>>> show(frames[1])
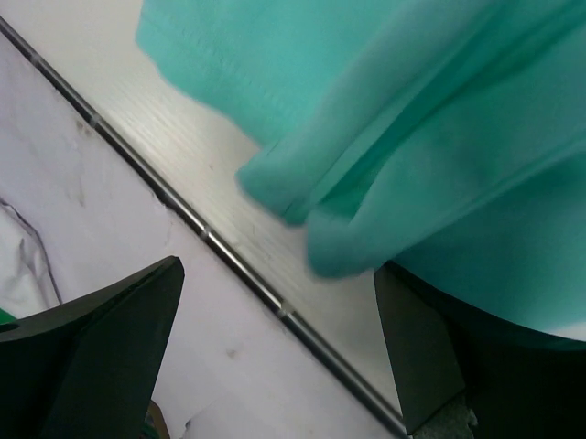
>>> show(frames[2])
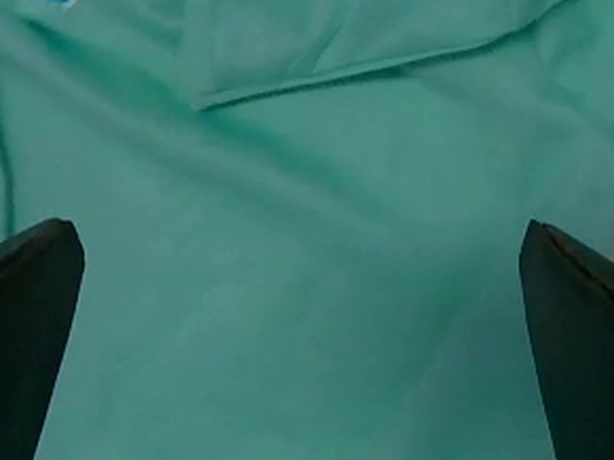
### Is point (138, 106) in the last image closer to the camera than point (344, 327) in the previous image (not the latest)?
no

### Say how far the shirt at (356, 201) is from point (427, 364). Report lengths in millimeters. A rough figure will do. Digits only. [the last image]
70

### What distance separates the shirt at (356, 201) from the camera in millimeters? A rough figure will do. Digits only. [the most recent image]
336

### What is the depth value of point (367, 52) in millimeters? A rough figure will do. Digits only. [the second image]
327

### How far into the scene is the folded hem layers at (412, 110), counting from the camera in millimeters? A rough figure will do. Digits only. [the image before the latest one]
109

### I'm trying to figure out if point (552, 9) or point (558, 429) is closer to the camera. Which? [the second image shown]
point (558, 429)

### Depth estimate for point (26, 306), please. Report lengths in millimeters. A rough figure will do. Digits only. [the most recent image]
127

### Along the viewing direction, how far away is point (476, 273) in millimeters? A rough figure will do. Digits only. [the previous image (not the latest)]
133

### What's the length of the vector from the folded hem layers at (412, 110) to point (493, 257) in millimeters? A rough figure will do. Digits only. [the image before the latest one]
61

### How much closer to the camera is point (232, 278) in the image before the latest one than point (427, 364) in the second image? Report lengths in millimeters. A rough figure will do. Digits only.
119

